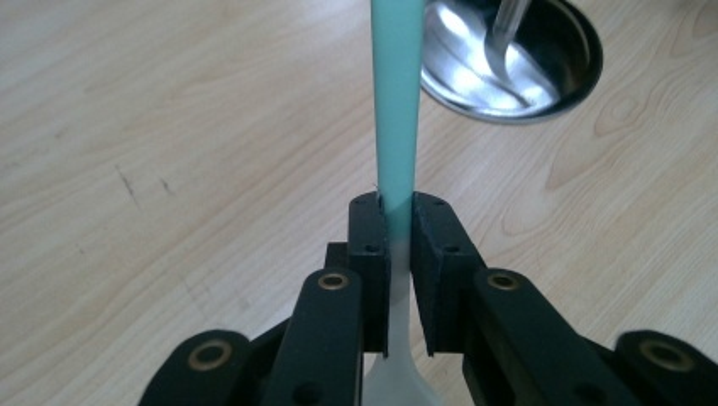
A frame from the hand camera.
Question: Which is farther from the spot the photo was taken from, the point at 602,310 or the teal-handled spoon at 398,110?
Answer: The point at 602,310

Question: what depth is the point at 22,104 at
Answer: 27.6 cm

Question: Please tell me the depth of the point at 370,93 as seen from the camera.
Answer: 26.6 cm

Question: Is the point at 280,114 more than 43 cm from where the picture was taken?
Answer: No

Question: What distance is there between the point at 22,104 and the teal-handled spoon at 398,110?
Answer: 33.0 cm

